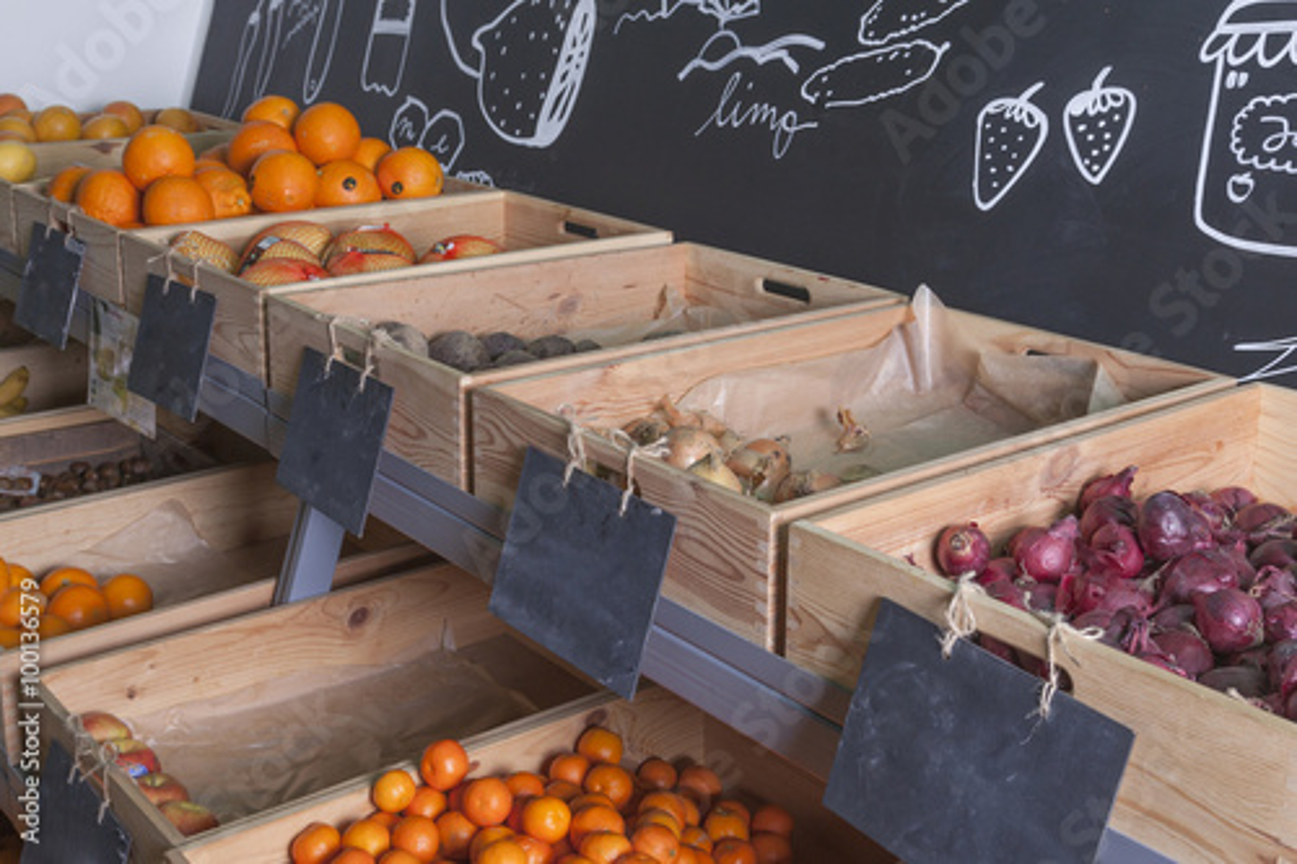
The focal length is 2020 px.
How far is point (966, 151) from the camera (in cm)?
182.7
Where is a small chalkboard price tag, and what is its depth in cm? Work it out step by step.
Position in the image: (582, 569)
Endpoints: (543, 452), (623, 696)
Apparent size = √((623 − 543)² + (696 − 452)²) = 257 px
Real size ≈ 17.4 cm
Distance = focal length × real size ÷ apparent size = 2020 × 17.4 ÷ 257 = 136.8 cm
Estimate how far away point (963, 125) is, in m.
1.827
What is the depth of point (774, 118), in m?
2.041
